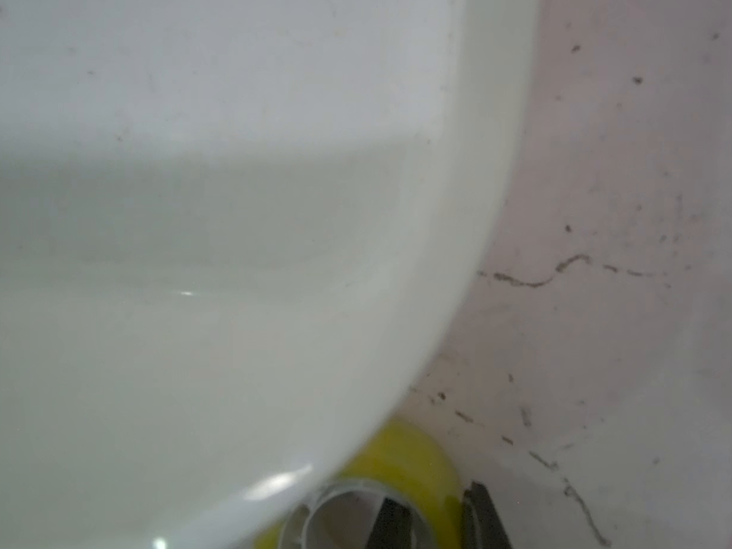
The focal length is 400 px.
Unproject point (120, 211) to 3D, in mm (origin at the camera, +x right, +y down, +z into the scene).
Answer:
(-55, -13, 102)

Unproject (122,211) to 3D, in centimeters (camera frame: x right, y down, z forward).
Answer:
(-5.4, -1.3, 10.2)

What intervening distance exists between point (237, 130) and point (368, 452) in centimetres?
7.3

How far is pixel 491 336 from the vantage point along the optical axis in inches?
3.73

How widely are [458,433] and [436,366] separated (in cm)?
1.7

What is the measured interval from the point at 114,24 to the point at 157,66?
0.01m

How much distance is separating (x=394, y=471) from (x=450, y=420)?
22 millimetres

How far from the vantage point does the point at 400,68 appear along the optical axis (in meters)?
0.09

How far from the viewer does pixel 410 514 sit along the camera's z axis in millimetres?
83

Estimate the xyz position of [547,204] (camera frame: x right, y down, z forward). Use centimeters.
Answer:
(4.3, -1.5, 8.8)

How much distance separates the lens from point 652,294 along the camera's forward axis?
0.08m

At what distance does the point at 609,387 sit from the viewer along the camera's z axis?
8.8 cm

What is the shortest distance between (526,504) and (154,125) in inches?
4.88

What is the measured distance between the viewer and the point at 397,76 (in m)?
0.09

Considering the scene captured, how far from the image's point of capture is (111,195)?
103mm

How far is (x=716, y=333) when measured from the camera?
3.20 inches

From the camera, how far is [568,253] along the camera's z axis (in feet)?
0.29

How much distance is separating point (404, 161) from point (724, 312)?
81 mm
